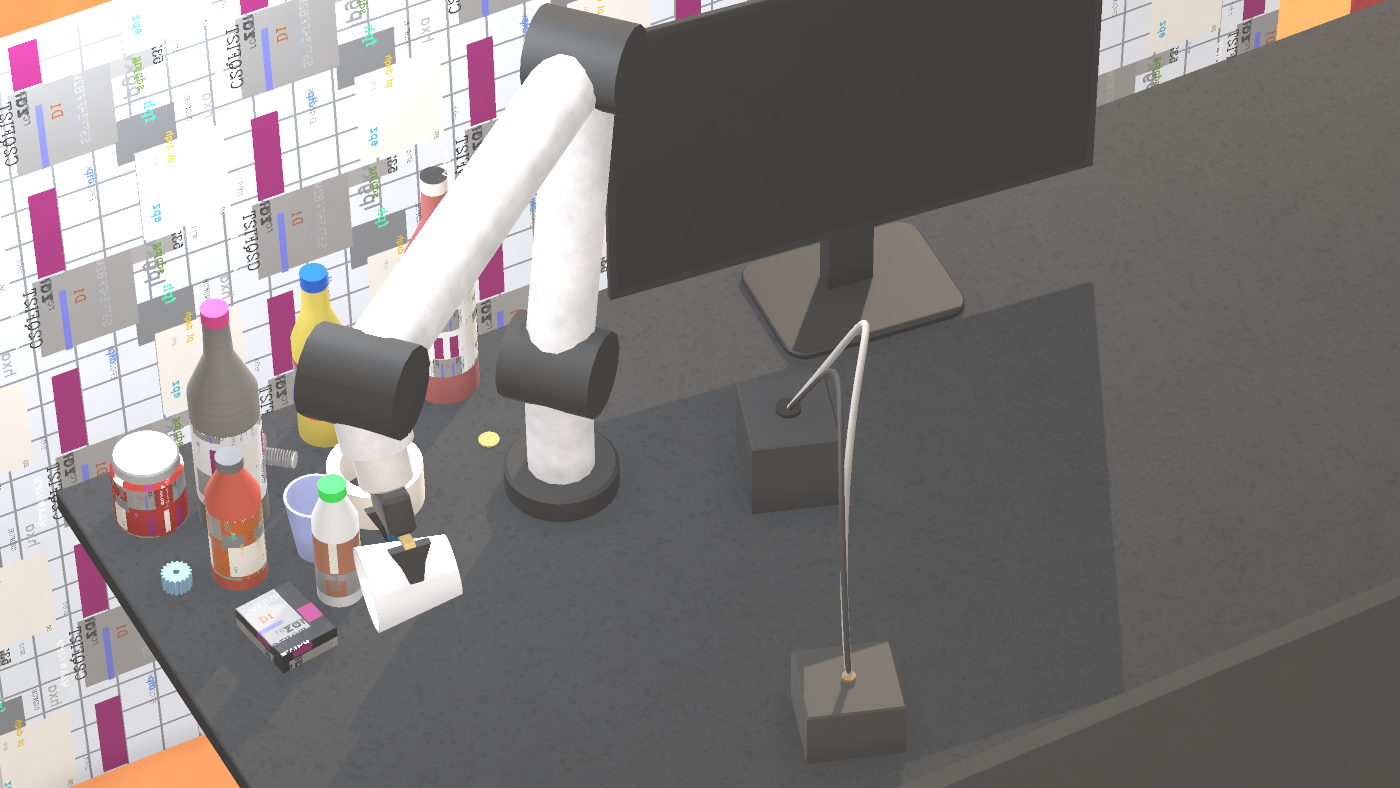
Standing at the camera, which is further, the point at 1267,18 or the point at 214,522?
the point at 1267,18

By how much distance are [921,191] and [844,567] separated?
658 mm

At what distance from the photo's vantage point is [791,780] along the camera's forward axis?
16.870 feet

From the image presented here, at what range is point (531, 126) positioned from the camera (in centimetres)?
507.7

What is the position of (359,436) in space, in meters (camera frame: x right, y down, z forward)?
(-0.334, 0.042, 4.915)

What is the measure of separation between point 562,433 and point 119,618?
0.977m

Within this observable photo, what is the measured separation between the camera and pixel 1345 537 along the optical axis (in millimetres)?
5393

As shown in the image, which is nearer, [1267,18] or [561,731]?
[561,731]

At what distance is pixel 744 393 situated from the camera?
5.422 metres

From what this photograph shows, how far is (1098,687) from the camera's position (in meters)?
5.234

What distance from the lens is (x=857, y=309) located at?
18.544ft

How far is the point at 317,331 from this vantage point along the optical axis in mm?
4911

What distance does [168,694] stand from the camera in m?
6.253

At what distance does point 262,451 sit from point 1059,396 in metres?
0.891

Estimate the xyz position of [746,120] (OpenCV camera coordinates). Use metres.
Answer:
(0.050, -0.297, 5.443)

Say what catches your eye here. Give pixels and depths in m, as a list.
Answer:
- coin [488,439]: 5.514 m
- cup [395,587]: 4.973 m

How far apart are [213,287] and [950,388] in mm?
904
